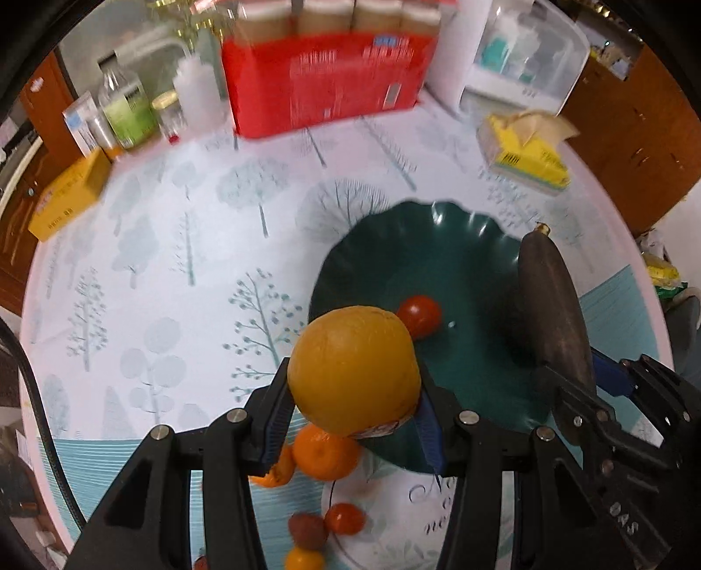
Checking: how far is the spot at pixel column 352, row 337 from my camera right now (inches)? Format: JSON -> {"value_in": 3.4}
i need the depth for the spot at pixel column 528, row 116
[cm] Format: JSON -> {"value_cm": 23.6}
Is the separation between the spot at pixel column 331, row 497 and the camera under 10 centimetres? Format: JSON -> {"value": false}
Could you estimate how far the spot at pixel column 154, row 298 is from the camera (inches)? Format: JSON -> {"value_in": 8.5}
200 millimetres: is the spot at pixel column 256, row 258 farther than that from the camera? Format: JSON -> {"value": true}
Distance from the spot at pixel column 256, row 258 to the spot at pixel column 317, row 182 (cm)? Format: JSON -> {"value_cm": 11.1}
